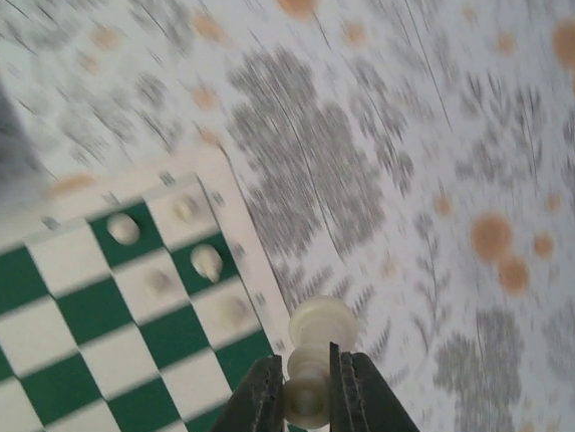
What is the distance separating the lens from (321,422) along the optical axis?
9.1 cm

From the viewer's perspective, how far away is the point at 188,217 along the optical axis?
0.287 metres

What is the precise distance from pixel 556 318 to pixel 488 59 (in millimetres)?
228

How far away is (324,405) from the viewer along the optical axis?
9.1 centimetres

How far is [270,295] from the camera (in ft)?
0.989

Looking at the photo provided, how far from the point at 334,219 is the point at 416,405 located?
0.538 feet

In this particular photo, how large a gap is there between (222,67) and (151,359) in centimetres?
19.8

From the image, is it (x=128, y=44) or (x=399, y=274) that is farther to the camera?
(x=399, y=274)

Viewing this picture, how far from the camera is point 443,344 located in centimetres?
33.7

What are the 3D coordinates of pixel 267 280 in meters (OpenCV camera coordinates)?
(-0.014, 0.045, 0.301)

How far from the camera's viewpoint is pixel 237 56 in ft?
0.960

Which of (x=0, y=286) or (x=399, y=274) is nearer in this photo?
(x=0, y=286)

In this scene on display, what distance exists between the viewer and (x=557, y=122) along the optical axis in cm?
35.5

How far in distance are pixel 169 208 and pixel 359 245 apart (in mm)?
137

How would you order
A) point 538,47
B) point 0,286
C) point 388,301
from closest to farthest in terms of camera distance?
point 0,286, point 388,301, point 538,47

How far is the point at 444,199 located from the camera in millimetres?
332

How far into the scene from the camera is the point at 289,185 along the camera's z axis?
11.94 inches

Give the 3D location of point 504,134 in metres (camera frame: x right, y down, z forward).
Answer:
(0.177, -0.066, 0.344)

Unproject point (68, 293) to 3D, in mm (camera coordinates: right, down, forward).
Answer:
(-136, 49, 271)

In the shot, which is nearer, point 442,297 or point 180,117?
point 180,117

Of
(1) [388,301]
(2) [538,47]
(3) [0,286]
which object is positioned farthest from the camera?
(2) [538,47]

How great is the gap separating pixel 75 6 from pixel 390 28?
0.212 metres

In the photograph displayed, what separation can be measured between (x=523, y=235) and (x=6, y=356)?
38.4 centimetres
